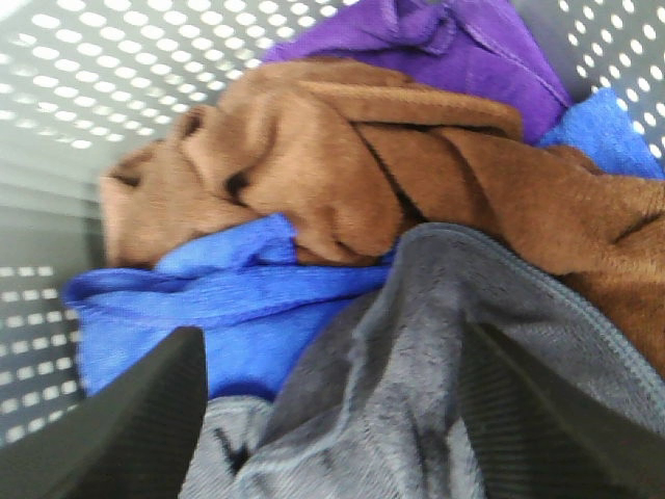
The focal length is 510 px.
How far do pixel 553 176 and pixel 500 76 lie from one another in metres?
0.071

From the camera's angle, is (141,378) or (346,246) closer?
(141,378)

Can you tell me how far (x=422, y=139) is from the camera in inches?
7.61

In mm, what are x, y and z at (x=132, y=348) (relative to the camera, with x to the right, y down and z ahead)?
(-75, 46, 194)

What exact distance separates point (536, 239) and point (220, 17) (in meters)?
0.143

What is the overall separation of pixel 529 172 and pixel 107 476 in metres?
0.145

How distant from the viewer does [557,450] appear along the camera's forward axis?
0.076 m

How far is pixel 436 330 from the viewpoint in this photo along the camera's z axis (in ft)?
0.644

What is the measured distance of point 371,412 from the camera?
0.185m

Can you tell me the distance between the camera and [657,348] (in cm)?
15.3

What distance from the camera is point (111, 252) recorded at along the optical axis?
231 mm

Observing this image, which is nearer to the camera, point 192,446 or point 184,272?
point 192,446

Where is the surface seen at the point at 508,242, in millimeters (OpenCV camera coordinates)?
(61, 6, 177)

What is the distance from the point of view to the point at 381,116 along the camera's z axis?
193mm

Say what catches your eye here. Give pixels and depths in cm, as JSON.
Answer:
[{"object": "towel", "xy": [447, 301], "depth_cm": 20.0}, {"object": "purple cloth", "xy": [468, 53], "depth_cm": 22.6}, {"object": "brown cloth", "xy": [343, 167], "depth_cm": 18.4}, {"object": "blue cloth", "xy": [209, 301], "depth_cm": 19.1}]

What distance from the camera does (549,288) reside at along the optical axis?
0.545ft
